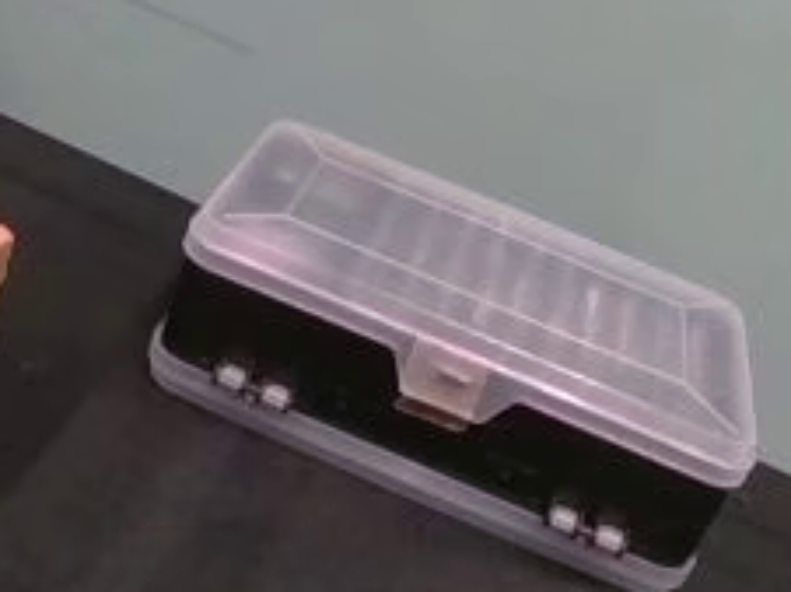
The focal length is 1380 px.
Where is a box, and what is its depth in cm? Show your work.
Pixel: (453, 348)
Edges: (190, 235), (746, 474)
Size in pixels = sqrt((746 - 190)^2 + (474 - 235)^2) = 605 px
True size: about 15.0 cm
Depth = focal length * true size / size in pixels = 1380 * 15.0 / 605 = 34.2 cm
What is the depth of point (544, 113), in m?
0.69
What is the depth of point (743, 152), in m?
0.66
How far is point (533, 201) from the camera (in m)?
0.70
